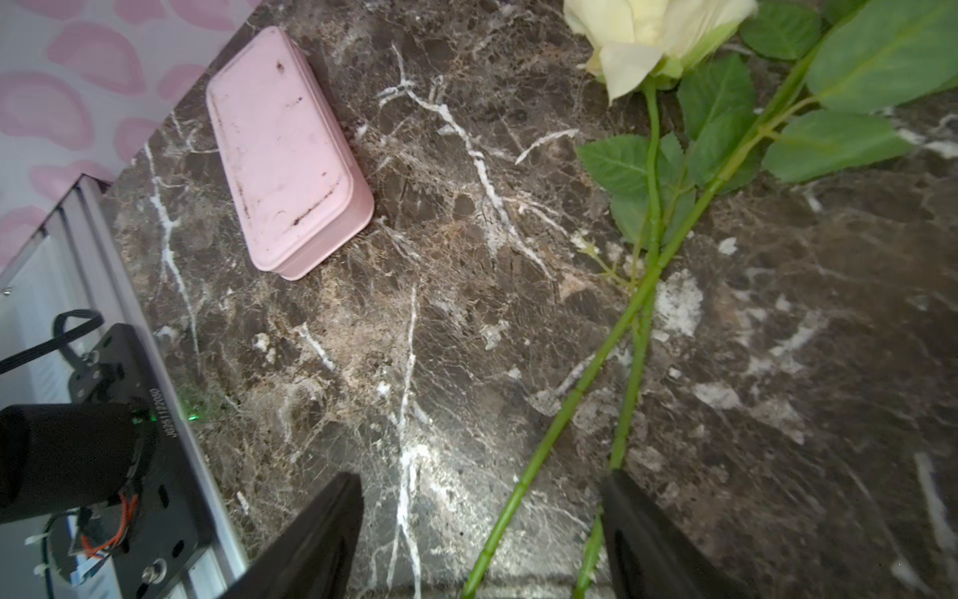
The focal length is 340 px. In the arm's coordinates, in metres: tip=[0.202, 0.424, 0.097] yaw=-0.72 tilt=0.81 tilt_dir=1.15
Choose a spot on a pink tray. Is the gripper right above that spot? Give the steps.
Pink tray: pixel (301, 192)
Going straight down, the gripper lands at: (526, 456)
Offset right in the picture ≈ -0.140 m
Offset up in the picture ≈ 0.150 m
Picture right, in the arm's axes = (cos(yaw), sin(yaw)) = (cos(-0.72), sin(-0.72)) = (0.752, -0.659)
Picture up, in the arm's axes = (-sin(yaw), cos(yaw)) = (0.659, 0.752)
Move = offset right * picture right + offset up * picture up = -0.140 * (0.752, -0.659) + 0.150 * (0.659, 0.752) = (-0.006, 0.205) m
Goal = tip + move = (0.202, 0.424) + (-0.006, 0.205) = (0.196, 0.629) m
Distance to move = sqrt((-0.006)^2 + 0.205^2) = 0.205 m
Lined up (within 0.02 m)? 0.205 >= 0.02, so no
